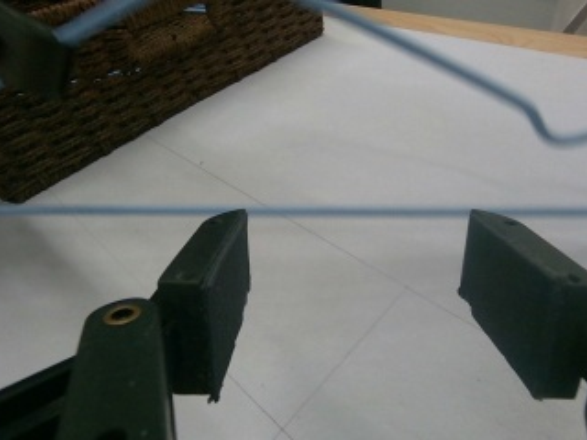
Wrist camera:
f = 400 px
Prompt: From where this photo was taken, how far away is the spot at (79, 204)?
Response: 12.5 in

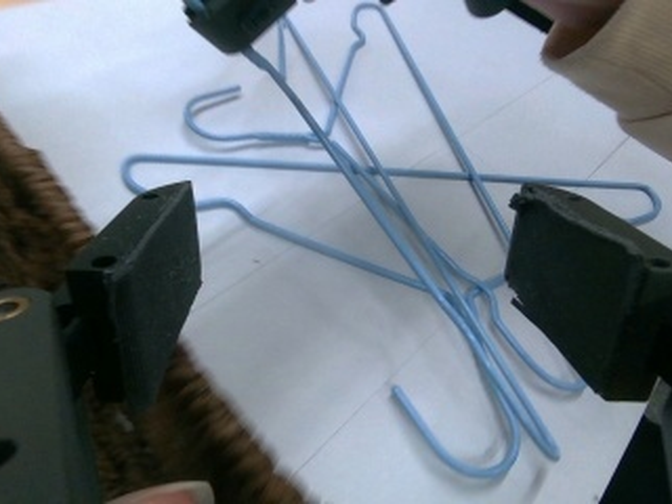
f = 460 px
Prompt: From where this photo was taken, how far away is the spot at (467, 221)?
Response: 12.3 in

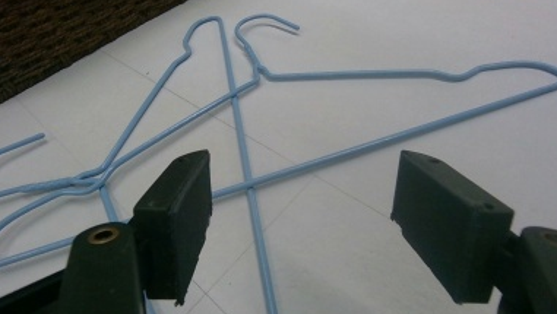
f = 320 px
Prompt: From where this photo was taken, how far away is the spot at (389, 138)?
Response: 8.4 in

